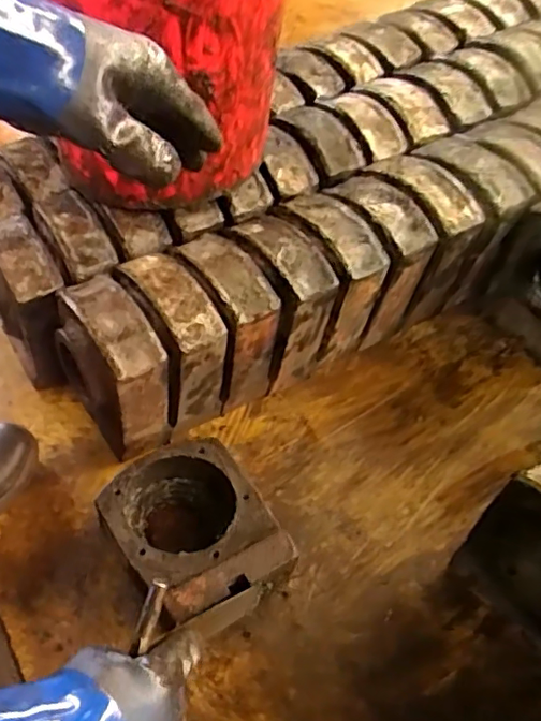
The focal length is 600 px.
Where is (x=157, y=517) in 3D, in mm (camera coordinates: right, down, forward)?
(-138, 195, 692)

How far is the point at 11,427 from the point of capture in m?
0.699

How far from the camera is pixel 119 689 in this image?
340 mm

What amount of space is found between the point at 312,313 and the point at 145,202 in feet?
0.811

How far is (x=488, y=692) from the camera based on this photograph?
0.617 metres

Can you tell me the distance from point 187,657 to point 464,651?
0.366 m

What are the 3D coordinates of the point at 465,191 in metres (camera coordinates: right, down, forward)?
(0.228, -0.194, 0.875)

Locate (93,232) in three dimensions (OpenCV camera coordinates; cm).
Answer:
(-22.2, -14.9, 74.6)

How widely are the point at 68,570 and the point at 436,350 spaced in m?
0.602

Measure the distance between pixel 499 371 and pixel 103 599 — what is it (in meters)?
0.627

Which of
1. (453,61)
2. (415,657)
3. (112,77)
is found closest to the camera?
(112,77)

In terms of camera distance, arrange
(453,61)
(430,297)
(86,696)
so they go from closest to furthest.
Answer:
1. (86,696)
2. (430,297)
3. (453,61)

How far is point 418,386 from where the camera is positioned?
0.896m

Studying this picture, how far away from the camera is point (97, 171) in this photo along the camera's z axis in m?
0.757

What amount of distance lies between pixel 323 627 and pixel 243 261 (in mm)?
422

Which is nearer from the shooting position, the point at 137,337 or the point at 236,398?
the point at 137,337

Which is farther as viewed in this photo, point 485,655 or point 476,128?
point 476,128

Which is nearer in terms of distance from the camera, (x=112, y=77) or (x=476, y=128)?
(x=112, y=77)

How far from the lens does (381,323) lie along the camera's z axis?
88.7cm

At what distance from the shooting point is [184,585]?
0.556 meters

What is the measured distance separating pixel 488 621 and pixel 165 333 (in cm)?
47.2

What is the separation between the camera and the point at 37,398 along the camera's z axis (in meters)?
0.795

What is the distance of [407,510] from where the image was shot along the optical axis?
2.471ft
